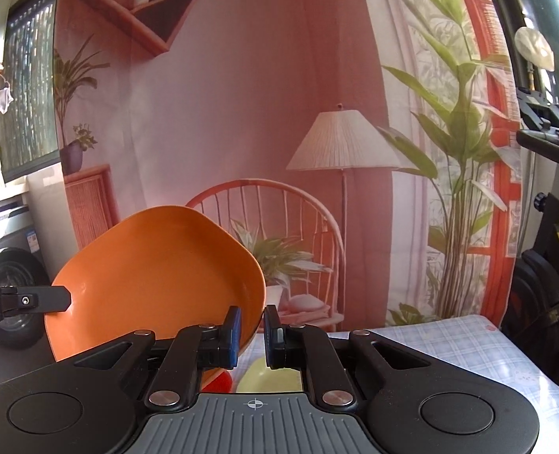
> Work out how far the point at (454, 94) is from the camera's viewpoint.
about 52.2 cm
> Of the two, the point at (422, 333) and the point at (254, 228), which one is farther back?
the point at (254, 228)
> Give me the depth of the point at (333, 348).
about 8.0 cm
